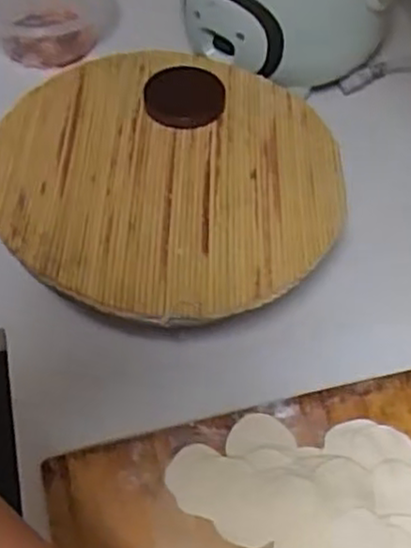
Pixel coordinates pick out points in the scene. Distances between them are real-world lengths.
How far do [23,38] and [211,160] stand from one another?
37.4 cm

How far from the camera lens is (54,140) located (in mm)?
739

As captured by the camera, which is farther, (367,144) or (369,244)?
(367,144)

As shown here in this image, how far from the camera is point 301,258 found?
25.18 inches

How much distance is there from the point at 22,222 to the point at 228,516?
0.310 meters

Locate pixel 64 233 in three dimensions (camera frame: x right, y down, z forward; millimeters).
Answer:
(-124, -36, 666)

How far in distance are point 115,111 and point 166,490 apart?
377 millimetres

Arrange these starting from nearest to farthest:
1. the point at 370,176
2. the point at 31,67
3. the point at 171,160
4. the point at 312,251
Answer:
1. the point at 312,251
2. the point at 171,160
3. the point at 370,176
4. the point at 31,67

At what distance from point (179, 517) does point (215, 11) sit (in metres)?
0.534

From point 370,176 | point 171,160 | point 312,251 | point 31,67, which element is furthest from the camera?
point 31,67

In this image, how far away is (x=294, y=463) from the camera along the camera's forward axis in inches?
24.01

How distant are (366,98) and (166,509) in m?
0.588

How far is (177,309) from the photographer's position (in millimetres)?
615

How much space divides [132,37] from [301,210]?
18.67 inches

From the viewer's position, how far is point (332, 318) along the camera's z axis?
2.391ft

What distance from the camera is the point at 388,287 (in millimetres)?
745

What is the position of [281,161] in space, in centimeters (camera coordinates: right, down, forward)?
(7.4, -10.8, 71.6)

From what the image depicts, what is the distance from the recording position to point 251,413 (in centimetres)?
64.0

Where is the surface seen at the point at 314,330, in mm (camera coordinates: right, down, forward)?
(107, 56, 719)

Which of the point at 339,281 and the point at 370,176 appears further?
the point at 370,176

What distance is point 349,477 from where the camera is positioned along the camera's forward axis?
594mm

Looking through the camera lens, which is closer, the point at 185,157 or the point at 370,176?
the point at 185,157

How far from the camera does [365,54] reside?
900mm
